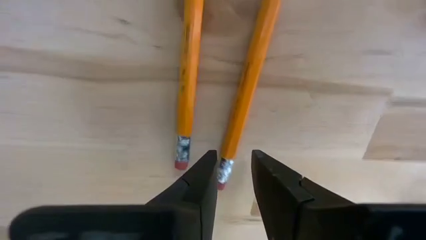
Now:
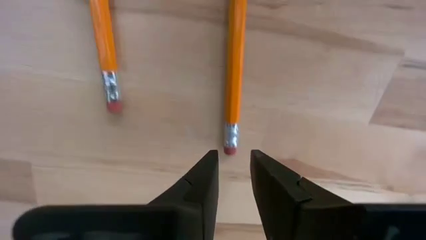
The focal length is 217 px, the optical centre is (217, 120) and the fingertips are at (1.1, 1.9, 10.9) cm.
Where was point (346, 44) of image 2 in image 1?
[335, 89]
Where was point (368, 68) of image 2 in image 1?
[357, 109]
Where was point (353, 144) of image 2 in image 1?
[348, 179]
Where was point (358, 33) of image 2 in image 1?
[345, 79]
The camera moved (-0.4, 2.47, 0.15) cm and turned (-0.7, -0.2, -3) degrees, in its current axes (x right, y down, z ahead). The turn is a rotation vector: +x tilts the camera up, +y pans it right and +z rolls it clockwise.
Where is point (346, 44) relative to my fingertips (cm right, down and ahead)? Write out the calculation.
Same point in image 1: (335, 89)
Lens distortion: small
Corrected for the turn = (335, 89) rotated by (0.7, 0.2, 3) degrees = (338, 92)
Disparity in y = 92 - 44 = 48 px
Pixels from centre = 92 - 120 = -28 px
Depth = (focal length * move down - pixels from centre * move ahead) / disparity = (217 * 2.47 - (-28) * 0.15) / 48 = (535.99 - (-4.2)) / 48 = 540.19 / 48 = 11.3 cm
Right of the camera ≈ 6.9 cm
Down from the camera ≈ -4.0 cm
Offset = (right, down, depth) - fingertips = (6.9, -4.0, 11.3) - (1.1, 1.9, 10.9) = (5.8, -5.9, 0.4) cm
Is that point where the fingertips would close? no
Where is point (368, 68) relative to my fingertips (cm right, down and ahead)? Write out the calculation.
Same point in image 1: (357, 109)
Lens distortion: small
Corrected for the turn = (357, 109) rotated by (0.7, 0.2, 3) degrees = (359, 114)
Disparity in y = 114 - 68 = 46 px
Pixels from centre = 114 - 120 = -6 px
Depth = (focal length * move down - pixels from centre * move ahead) / disparity = (217 * 2.47 - (-6) * 0.15) / 46 = (535.99 - (-0.9)) / 46 = 536.89 / 46 = 11.7 cm
Right of the camera ≈ 8.3 cm
Down from the camera ≈ -2.9 cm
Offset = (right, down, depth) - fingertips = (8.3, -2.9, 11.7) - (1.1, 1.9, 10.9) = (7.2, -4.8, 0.8) cm
Is that point where the fingertips would close? no
